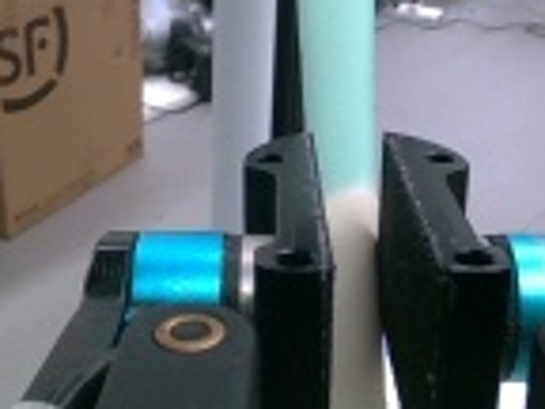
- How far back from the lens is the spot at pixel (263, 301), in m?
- ~0.081 metres.
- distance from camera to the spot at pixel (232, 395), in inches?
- ~2.5 inches.
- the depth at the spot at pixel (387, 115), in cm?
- ~263.6 centimetres.
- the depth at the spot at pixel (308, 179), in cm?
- ~9.6 centimetres.
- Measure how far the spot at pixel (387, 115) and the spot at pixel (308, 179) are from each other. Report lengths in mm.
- ~2582 millimetres.
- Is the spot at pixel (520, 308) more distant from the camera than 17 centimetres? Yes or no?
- No.
